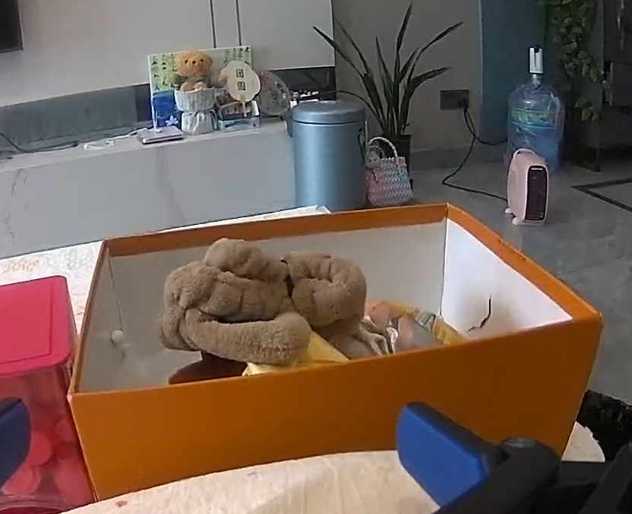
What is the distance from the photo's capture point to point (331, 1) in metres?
2.108

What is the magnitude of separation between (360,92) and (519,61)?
0.877 m

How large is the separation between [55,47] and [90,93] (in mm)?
216

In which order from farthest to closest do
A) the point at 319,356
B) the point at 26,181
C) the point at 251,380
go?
1. the point at 26,181
2. the point at 319,356
3. the point at 251,380

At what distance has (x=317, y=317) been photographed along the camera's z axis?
337 mm

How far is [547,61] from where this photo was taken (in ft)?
8.348

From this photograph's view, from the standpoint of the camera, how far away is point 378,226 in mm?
472

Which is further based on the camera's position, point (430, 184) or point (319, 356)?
point (430, 184)

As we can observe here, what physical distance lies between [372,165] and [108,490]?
1.824 meters

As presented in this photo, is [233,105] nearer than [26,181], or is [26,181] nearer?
[26,181]

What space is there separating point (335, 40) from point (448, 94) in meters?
0.610

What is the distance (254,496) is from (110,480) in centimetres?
10.5

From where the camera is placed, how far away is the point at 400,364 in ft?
0.890

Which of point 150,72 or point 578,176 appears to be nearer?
point 150,72

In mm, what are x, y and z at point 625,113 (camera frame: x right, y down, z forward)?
(1589, -710, 2535)

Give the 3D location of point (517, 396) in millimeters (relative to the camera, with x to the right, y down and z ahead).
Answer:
(115, 76, 302)

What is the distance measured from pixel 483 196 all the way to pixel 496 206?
0.111 meters

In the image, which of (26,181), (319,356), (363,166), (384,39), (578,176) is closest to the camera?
(319,356)

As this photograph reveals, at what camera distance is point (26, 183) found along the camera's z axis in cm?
166.6

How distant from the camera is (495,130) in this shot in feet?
8.535

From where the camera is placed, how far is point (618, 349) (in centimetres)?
119.4

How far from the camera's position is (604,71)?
239.9 cm

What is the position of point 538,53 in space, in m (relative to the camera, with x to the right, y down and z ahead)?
(1.047, -0.913, 2.380)
